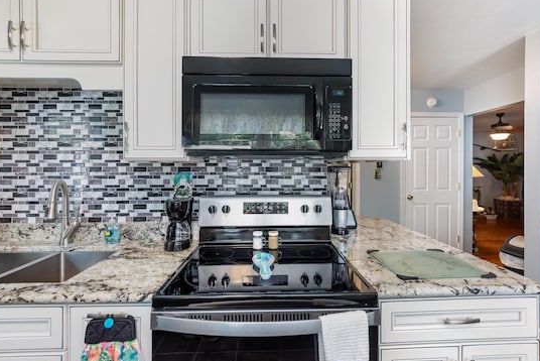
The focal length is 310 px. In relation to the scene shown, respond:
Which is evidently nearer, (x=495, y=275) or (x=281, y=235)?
(x=495, y=275)

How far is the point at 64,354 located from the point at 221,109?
1.06m

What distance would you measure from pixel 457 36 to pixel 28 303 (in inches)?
129

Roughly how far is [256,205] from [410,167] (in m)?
3.32

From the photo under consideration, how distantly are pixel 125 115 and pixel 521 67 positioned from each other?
390 cm

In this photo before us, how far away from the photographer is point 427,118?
169 inches

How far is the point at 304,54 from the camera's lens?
4.93ft

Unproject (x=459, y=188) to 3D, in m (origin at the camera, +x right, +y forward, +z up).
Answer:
(2.63, 4.26, -0.11)

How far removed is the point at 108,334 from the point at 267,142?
36.1 inches

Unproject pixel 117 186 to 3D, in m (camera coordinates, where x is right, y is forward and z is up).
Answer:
(-0.84, 1.75, -0.03)

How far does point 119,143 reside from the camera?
5.71 feet

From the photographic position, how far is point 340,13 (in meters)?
1.52

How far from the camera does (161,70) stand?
1470 mm

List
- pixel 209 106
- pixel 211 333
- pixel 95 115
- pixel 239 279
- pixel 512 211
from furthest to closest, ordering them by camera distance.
pixel 512 211, pixel 95 115, pixel 209 106, pixel 239 279, pixel 211 333

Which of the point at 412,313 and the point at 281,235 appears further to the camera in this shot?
the point at 281,235

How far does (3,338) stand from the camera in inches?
38.3

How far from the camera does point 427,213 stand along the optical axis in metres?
4.25

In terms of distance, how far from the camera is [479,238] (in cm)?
620

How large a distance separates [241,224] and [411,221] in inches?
132

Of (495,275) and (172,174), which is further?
(172,174)

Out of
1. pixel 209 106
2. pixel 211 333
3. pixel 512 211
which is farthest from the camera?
pixel 512 211

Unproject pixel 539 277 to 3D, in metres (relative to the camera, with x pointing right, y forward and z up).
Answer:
(2.12, 2.39, -0.77)

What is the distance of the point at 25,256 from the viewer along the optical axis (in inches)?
61.0
